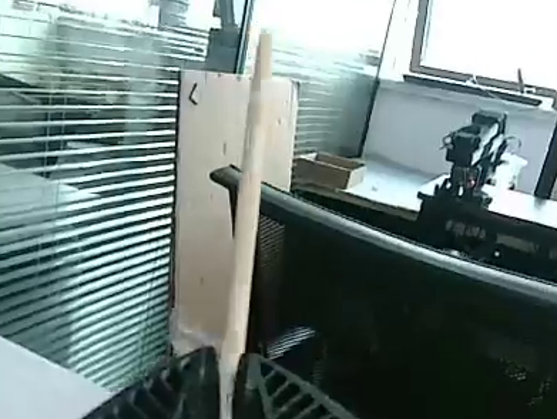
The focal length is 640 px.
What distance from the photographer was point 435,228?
1116 mm

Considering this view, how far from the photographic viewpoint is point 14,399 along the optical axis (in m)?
0.540

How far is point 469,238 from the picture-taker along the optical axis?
109.3cm

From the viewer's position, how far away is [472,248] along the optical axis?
1.093 m

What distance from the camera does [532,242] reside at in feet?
3.435

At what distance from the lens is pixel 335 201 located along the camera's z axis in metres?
1.386

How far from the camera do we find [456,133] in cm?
102.5
